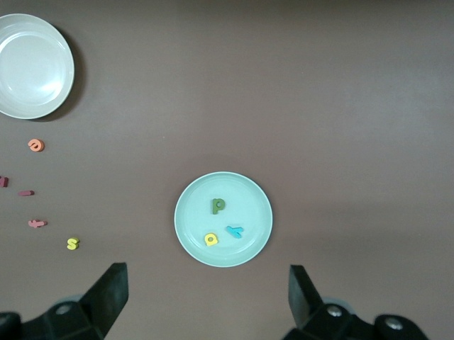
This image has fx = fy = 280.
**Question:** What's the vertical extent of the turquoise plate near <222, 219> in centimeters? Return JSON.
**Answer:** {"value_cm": 1.9}

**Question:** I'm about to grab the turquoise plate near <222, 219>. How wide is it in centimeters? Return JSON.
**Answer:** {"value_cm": 19.8}

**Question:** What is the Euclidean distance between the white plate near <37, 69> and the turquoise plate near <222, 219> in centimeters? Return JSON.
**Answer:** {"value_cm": 48.9}

